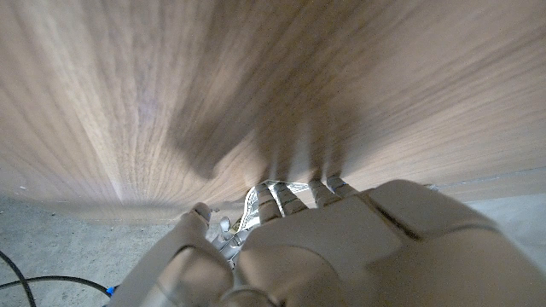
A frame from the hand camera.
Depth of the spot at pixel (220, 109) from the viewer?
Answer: 9 cm
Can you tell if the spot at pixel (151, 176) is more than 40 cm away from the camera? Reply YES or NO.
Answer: NO
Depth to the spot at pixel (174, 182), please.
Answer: 20 cm
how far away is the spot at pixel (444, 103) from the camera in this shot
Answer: 9 cm
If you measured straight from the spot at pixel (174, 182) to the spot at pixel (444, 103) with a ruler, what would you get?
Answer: 22 cm
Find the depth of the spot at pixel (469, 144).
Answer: 14 cm
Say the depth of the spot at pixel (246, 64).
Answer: 6 cm
